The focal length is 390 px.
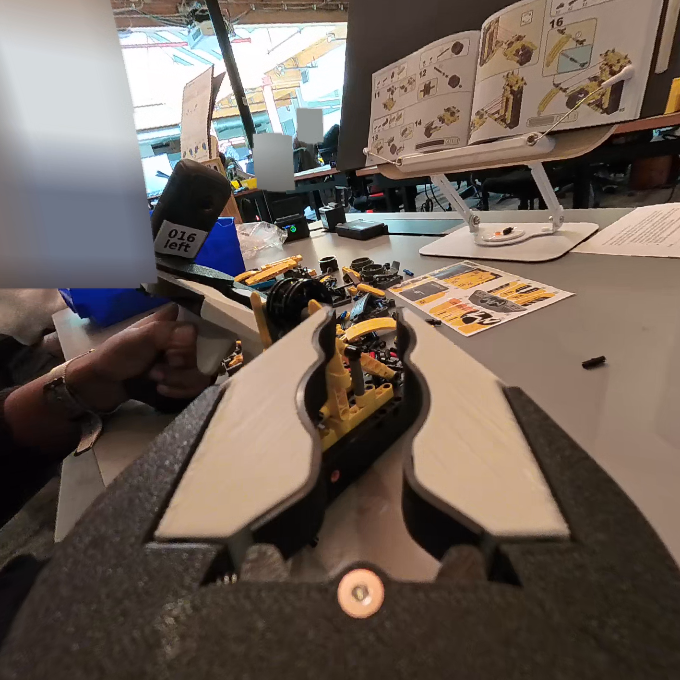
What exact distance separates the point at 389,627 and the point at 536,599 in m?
0.02

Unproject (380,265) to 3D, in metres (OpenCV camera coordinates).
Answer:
(0.063, -0.109, 0.571)

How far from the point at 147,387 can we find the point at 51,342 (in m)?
0.91

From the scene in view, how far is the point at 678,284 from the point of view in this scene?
33.7 centimetres

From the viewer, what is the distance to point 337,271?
2.112 feet

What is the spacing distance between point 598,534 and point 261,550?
5.5cm

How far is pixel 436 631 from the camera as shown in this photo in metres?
0.05

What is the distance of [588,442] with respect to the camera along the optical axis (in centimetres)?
20.9

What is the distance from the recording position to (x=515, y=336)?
33.1 cm

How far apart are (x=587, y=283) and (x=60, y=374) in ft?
1.66

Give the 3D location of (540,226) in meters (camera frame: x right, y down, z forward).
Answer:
(0.309, -0.171, 0.570)

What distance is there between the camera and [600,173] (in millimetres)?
3397

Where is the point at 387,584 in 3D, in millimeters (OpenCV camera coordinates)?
(7, 35, 54)

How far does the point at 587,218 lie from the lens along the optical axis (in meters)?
0.58

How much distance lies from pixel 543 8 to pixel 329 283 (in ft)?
1.26

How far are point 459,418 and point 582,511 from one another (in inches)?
1.13

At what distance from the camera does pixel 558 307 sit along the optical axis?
1.164ft

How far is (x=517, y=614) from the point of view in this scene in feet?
0.15
